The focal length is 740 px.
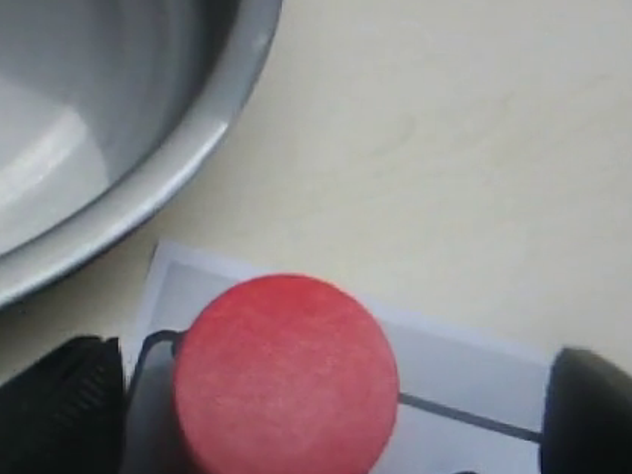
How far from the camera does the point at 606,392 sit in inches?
3.85

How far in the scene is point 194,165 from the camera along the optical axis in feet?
0.420

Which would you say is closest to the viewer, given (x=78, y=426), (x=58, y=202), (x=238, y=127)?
(x=78, y=426)

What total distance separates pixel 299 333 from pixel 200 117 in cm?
4.4

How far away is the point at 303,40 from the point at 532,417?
4.33 inches

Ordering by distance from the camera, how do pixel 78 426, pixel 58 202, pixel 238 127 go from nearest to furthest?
pixel 78 426 < pixel 58 202 < pixel 238 127

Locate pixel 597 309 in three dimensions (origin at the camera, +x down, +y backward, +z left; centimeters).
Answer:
(1.8, -18.7, -7.1)

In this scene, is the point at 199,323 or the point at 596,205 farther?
the point at 596,205

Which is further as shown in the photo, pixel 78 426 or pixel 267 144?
pixel 267 144

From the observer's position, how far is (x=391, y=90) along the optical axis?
7.71 inches

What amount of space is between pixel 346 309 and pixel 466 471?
71mm

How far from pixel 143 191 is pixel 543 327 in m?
0.106

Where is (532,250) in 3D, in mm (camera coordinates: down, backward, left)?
(3, -188, -55)

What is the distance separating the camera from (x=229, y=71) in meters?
0.134

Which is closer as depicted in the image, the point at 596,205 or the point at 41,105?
the point at 41,105

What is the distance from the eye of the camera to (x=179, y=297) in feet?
0.536

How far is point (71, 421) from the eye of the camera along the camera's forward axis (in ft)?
0.326

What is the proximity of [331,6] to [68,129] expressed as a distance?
7.7 centimetres

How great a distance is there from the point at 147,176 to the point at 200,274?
45 millimetres

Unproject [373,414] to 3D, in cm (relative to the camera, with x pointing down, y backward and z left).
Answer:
(2.6, -10.9, -0.8)

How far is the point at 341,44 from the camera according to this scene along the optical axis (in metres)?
0.197

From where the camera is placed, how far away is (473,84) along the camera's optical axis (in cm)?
20.2

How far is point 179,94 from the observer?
6.58 inches
